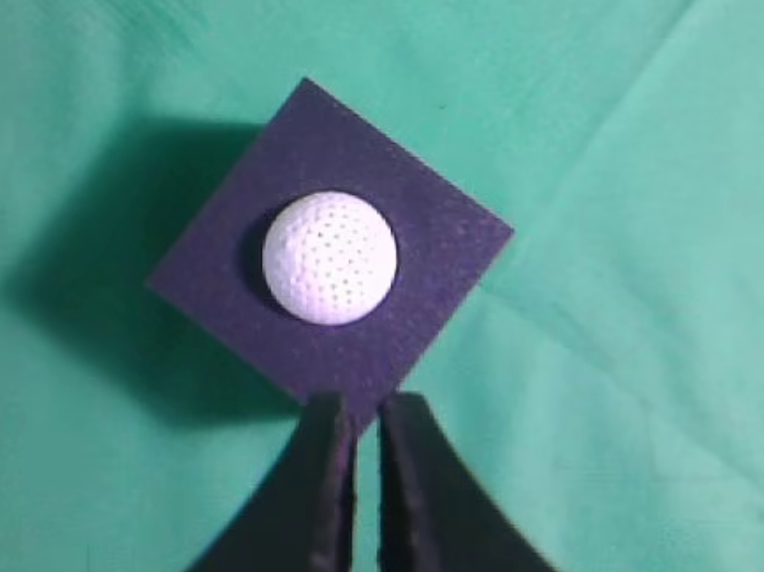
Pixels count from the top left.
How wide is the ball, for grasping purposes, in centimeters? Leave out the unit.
3.9

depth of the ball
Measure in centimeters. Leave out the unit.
24.6

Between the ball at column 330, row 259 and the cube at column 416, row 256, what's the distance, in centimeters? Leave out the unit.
2.7

